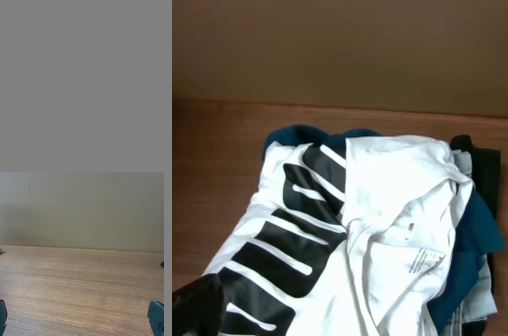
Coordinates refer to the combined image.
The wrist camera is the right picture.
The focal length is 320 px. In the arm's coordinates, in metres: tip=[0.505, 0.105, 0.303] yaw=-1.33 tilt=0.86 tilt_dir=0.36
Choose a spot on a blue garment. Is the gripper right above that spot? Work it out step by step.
Blue garment: at (480, 231)
Where the gripper would land: (408, 305)
Offset right in the picture ≈ 0.075 m
Offset up in the picture ≈ 0.074 m
Picture right, in the arm's axes = (cos(yaw), sin(yaw)) = (cos(-1.33), sin(-1.33)) = (0.238, -0.971)
Picture up, in the arm's axes = (-sin(yaw), cos(yaw)) = (0.971, 0.238)
Move = offset right · picture right + offset up · picture up = 0.075 · (0.238, -0.971) + 0.074 · (0.971, 0.238) = (0.090, -0.055) m
Target = tip + move = (0.505, 0.105) + (0.090, -0.055) = (0.595, 0.050) m
Length of the move = √(0.090² + (-0.055)²) = 0.105 m
Lined up (within 0.02 m)? 0.105 ≥ 0.02, so no
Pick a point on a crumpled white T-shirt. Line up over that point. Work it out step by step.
Crumpled white T-shirt: at (380, 198)
Where the gripper would land: (408, 305)
Offset right in the picture ≈ -0.025 m
Offset up in the picture ≈ 0.097 m
Picture right, in the arm's axes = (cos(yaw), sin(yaw)) = (cos(-1.33), sin(-1.33)) = (0.238, -0.971)
Picture up, in the arm's axes = (-sin(yaw), cos(yaw)) = (0.971, 0.238)
Move = offset right · picture right + offset up · picture up = -0.025 · (0.238, -0.971) + 0.097 · (0.971, 0.238) = (0.088, 0.047) m
Target = tip + move = (0.505, 0.105) + (0.088, 0.047) = (0.593, 0.152) m
Length of the move = √(0.088² + 0.047²) = 0.100 m
Lined up already (within 0.02 m)? 0.100 ≥ 0.02, so no
